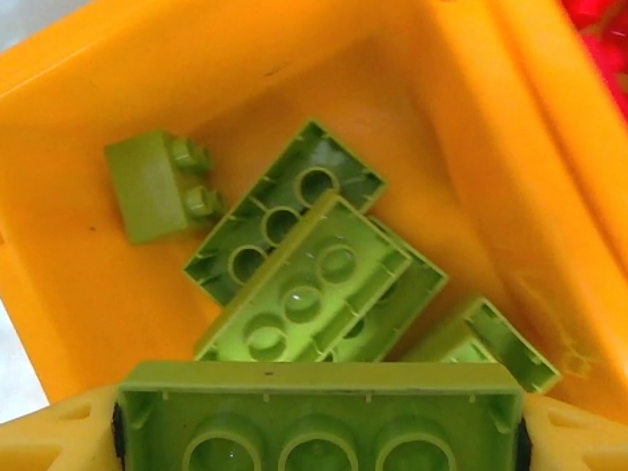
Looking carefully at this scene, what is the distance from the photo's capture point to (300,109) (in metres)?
0.181

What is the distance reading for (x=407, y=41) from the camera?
0.463ft

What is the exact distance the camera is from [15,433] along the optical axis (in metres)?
0.074

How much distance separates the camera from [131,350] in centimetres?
13.6

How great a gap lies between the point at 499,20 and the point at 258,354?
0.109 metres

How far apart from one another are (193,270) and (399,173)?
0.075m

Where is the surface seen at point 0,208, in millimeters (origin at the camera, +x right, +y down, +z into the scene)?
(-69, -6, 115)

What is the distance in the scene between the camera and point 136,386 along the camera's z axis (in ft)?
0.265

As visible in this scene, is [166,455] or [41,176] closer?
[166,455]

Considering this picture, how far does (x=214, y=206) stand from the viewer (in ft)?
0.559

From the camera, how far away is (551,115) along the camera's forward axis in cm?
9.8

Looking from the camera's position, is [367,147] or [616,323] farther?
[367,147]

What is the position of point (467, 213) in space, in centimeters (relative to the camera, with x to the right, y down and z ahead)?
(5.1, -0.7, 17.4)

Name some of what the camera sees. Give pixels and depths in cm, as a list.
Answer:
- lime green lego (319, 453): 8.3 cm

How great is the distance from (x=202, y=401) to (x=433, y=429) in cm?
3.6

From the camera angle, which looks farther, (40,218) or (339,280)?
(339,280)

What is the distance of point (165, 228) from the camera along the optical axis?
0.513ft

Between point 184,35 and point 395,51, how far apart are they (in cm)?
7.1
